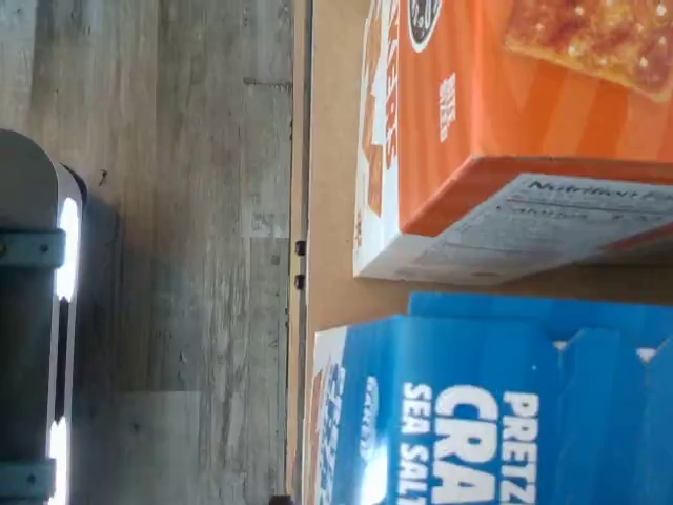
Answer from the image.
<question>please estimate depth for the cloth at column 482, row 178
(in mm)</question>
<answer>This photo doesn't show any cloth.</answer>
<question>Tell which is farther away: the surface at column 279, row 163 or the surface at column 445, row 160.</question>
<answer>The surface at column 279, row 163.</answer>
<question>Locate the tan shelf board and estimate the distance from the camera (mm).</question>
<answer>column 331, row 157, 330 mm</answer>
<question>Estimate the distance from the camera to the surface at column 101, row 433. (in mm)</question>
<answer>About 978 mm.</answer>
